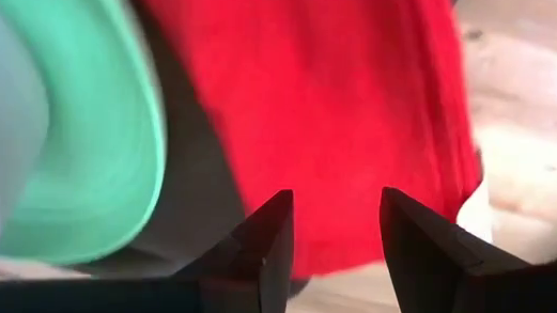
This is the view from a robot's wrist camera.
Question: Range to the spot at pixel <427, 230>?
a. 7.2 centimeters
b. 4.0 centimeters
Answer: a

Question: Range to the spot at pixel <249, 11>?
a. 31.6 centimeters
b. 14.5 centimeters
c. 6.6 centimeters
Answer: b

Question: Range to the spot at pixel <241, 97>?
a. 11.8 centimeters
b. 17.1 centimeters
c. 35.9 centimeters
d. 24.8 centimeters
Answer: b

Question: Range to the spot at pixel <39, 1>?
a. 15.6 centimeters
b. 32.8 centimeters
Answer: a

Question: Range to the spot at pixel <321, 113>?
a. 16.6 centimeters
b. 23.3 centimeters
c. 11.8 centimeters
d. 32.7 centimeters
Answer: a

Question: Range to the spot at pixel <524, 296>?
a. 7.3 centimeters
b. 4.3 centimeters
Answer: b

